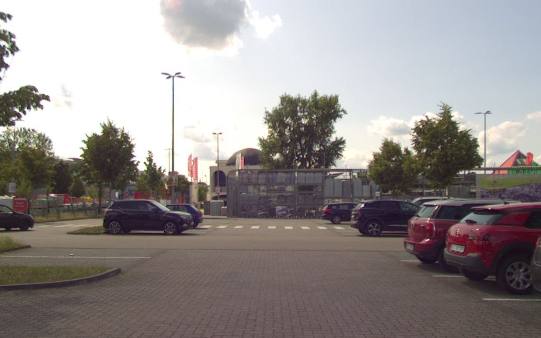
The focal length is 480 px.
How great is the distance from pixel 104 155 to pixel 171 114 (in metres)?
17.9

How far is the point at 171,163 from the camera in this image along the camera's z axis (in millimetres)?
41144

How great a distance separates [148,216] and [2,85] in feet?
40.8

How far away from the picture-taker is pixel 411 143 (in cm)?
2513

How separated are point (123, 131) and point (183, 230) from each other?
6995 millimetres

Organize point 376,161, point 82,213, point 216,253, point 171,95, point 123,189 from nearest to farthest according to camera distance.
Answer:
point 216,253 < point 376,161 < point 171,95 < point 82,213 < point 123,189

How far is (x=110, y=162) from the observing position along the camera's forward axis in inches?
960

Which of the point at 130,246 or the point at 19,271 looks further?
the point at 130,246

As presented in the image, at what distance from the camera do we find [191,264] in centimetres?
1153

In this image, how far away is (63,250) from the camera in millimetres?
14677

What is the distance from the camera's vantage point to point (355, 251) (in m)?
14.7

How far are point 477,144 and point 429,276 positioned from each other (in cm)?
1579

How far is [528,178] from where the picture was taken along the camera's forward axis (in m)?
47.3

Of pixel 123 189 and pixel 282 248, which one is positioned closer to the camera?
pixel 282 248

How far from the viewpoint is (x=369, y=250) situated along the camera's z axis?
15328 mm

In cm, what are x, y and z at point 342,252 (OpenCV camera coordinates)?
(218, 250, 1470)

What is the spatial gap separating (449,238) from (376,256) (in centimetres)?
452

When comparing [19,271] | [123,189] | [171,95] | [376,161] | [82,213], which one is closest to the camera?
[19,271]

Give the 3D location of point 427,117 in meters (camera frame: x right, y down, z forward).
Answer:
(7.58, -2.43, 24.06)

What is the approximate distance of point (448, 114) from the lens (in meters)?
24.7

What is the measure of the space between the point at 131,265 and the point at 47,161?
25940mm

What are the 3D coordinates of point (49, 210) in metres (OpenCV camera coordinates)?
(-18.97, 3.45, 39.65)

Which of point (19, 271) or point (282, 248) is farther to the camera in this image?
point (282, 248)
